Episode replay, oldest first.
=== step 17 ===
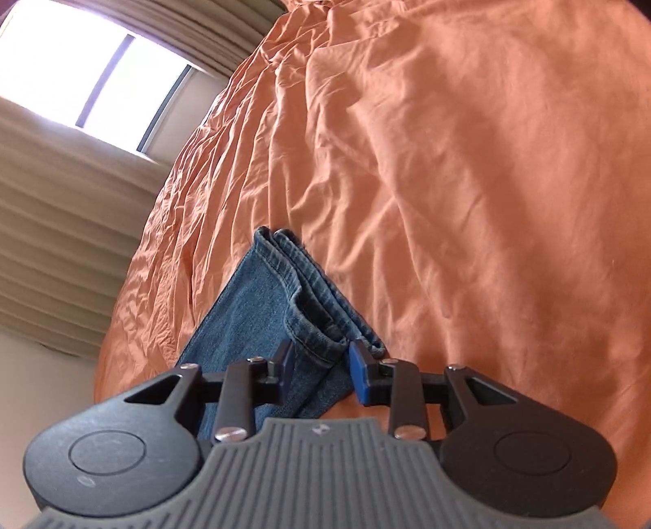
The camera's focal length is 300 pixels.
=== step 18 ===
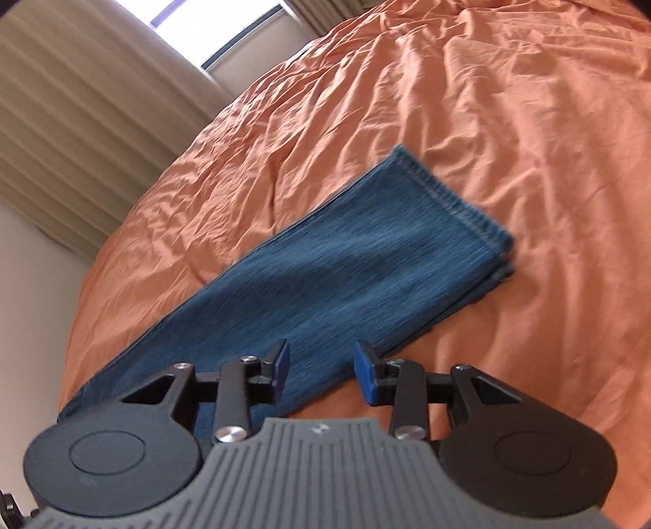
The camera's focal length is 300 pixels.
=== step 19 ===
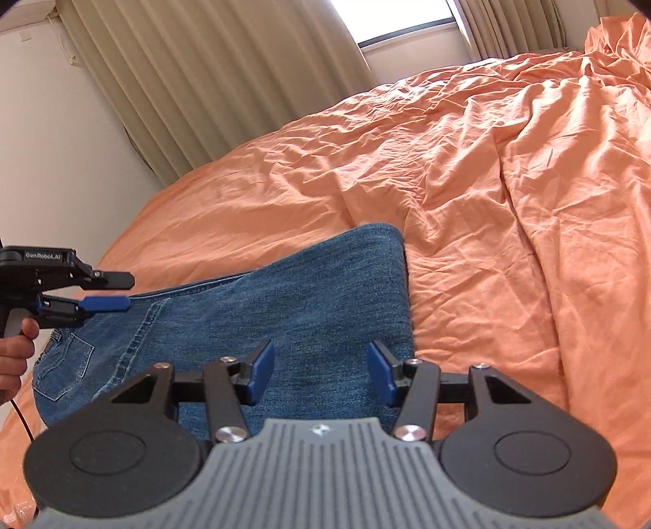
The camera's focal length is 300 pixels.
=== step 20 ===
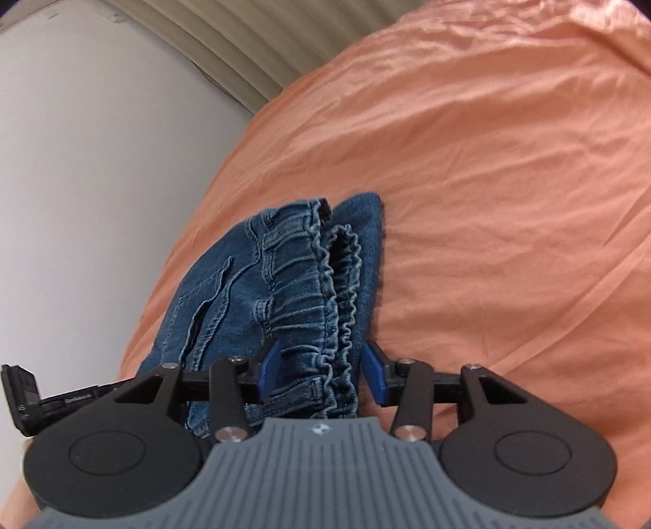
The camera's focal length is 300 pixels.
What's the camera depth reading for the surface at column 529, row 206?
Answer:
about 12.8 centimetres
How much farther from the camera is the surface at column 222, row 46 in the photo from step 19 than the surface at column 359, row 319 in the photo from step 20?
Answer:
98.6 centimetres
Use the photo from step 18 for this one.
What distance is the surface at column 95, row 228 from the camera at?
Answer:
about 145.0 centimetres
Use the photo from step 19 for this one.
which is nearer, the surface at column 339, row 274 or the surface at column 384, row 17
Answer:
the surface at column 339, row 274
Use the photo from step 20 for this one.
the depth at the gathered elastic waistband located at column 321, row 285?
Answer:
about 14.2 centimetres
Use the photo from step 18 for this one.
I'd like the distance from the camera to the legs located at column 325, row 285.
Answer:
about 27.2 centimetres
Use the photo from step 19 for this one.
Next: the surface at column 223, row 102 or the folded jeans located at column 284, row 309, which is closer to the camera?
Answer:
the folded jeans located at column 284, row 309
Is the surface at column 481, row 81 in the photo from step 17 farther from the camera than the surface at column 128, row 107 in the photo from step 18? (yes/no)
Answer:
no
